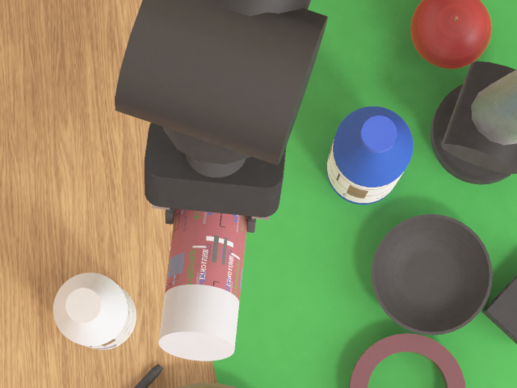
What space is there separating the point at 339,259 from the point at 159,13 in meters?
0.559

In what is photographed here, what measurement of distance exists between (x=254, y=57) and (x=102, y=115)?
0.551 metres

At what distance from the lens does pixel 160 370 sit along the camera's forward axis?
5.204ft

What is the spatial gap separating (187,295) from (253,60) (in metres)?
0.268

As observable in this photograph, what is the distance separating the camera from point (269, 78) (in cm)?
109.2

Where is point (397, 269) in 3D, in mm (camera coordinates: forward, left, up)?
(1599, -133, -73)

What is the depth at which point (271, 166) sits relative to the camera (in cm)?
125.8

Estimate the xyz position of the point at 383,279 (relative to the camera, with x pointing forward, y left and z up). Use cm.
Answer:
(158.6, -11.9, -8.1)

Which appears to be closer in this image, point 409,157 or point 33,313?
point 409,157

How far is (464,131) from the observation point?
4.887 ft

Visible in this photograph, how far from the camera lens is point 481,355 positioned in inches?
62.75

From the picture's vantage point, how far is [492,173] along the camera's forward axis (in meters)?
1.580

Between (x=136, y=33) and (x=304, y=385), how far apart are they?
0.587 m

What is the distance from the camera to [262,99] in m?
1.095

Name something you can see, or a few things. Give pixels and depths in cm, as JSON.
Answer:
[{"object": "bottle", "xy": [368, 154], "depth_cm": 142.4}]

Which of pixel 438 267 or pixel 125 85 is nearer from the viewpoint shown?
pixel 125 85

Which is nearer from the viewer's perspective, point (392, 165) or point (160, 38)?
point (160, 38)

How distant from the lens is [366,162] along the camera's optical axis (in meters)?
1.434
